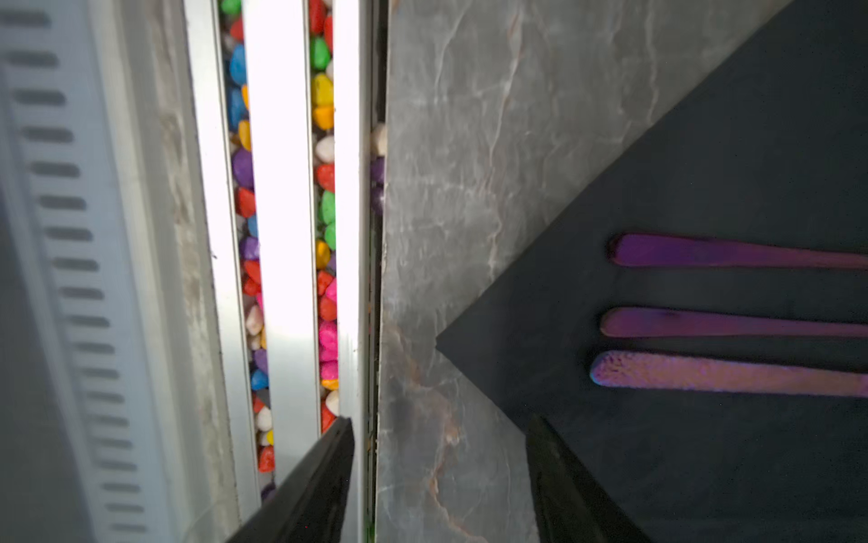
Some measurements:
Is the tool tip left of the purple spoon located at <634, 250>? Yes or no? Yes
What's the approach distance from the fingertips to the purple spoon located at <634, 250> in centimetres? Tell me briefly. 3.4 centimetres ahead.
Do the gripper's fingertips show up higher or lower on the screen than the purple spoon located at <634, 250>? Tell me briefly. The gripper's fingertips are lower in the picture.
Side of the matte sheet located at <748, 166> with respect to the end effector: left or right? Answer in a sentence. I'd say right.
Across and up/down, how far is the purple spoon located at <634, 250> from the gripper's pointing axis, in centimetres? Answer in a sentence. Move the gripper 7.0 centimetres right and 4.3 centimetres up.
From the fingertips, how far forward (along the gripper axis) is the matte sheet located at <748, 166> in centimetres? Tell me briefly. About 4.2 centimetres.
